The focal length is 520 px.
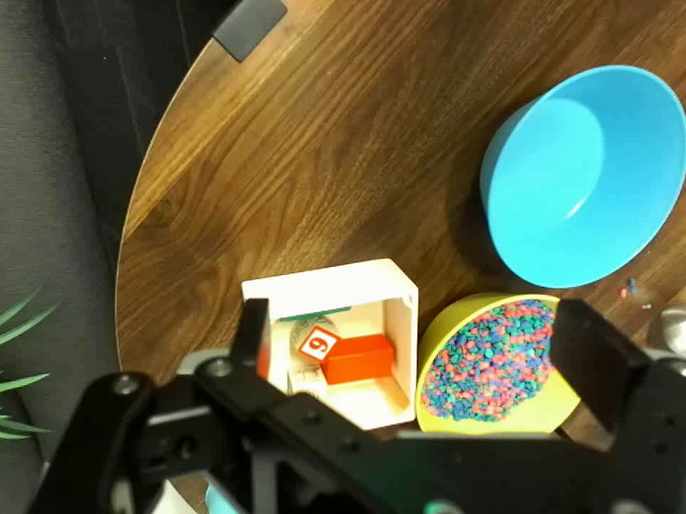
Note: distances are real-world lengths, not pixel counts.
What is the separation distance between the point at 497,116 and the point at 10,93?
736 millimetres

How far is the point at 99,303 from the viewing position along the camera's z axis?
3.158 ft

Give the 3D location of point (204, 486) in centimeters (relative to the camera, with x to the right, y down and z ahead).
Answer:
(-13.5, 22.3, 50.1)

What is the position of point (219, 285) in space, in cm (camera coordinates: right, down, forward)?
(-10.3, 2.3, 42.9)

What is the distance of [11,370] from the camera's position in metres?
0.949

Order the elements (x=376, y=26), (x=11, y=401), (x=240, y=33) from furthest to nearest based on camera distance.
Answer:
(x=11, y=401)
(x=376, y=26)
(x=240, y=33)

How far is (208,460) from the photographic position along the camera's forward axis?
0.114 meters

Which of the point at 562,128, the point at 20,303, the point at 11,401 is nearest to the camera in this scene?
the point at 562,128

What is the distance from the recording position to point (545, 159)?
465 mm

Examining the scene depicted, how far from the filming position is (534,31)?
42.1 centimetres

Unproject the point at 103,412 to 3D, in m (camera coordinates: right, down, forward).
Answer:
(-0.045, 0.029, 0.096)

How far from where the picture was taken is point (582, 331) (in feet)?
0.481

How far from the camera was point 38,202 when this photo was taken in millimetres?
852

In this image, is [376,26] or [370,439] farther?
[376,26]

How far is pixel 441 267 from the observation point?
0.486 m

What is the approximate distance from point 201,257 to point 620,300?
43.5cm

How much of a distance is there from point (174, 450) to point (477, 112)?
0.389 m

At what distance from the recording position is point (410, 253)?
470mm

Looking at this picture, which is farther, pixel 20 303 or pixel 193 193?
pixel 20 303

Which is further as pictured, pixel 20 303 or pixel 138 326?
pixel 20 303

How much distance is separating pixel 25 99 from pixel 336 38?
0.647 meters

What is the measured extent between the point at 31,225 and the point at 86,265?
0.372 feet

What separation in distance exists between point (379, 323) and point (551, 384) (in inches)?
7.38
